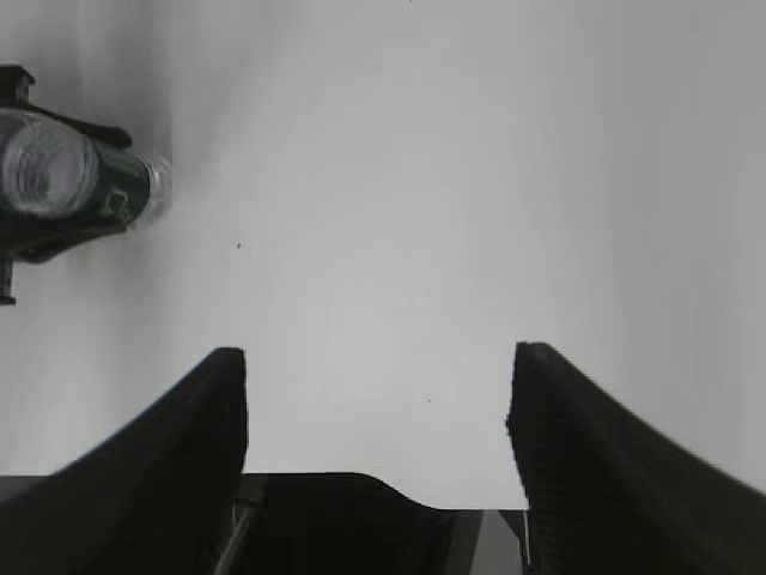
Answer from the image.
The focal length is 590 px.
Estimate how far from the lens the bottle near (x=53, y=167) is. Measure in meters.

0.324 m.

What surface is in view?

It is a plain, white or light grey tabletop.

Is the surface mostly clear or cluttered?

Mostly clear

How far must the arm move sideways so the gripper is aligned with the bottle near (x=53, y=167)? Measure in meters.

0.175 m left.

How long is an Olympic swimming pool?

An Olympic swimming pool is 50 metres long.

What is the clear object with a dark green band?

A bottle

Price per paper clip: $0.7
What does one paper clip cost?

$0.7

